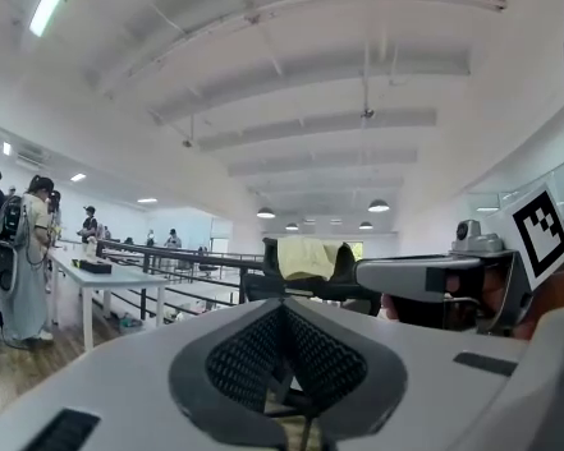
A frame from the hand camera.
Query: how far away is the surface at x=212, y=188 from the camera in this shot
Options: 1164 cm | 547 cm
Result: 547 cm
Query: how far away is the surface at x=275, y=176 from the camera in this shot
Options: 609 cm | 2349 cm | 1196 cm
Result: 609 cm
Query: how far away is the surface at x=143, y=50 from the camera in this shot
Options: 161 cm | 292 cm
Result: 161 cm
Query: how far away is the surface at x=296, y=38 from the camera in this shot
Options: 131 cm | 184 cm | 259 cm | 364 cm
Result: 184 cm
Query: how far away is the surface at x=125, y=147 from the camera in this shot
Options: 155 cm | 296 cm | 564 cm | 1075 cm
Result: 296 cm
